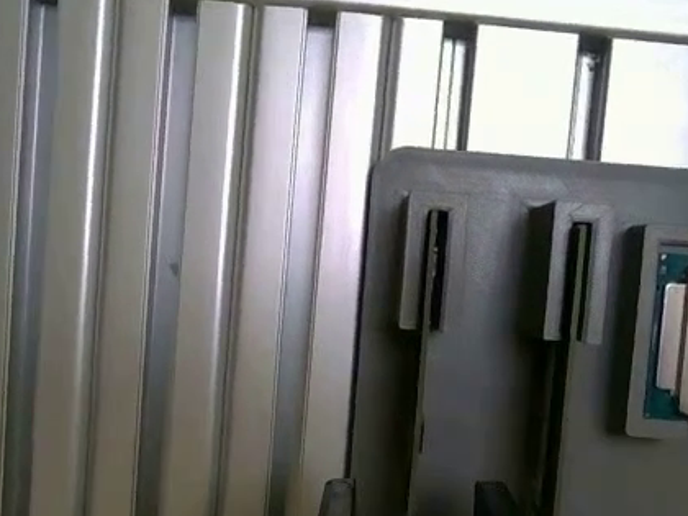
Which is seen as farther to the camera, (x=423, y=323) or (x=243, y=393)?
(x=243, y=393)

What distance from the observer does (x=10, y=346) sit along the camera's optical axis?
19.3cm

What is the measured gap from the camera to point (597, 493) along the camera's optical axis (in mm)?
178

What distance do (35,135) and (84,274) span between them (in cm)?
4.4

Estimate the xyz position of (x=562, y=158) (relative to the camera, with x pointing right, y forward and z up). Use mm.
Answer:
(64, 189, 29)

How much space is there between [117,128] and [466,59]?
0.342 feet

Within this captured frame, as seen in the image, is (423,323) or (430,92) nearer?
(423,323)

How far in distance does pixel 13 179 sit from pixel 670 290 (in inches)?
7.40

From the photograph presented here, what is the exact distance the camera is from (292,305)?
0.630 ft

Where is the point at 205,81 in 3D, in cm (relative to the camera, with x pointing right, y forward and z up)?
(-4.0, 19.3, 5.1)

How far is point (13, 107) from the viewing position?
19.4 centimetres

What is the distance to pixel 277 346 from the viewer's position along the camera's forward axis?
0.190m

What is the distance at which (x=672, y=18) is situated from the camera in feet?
0.624

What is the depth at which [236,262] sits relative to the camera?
19.3 cm

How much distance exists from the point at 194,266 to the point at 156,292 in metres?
0.014

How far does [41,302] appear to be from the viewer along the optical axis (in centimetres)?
19.2

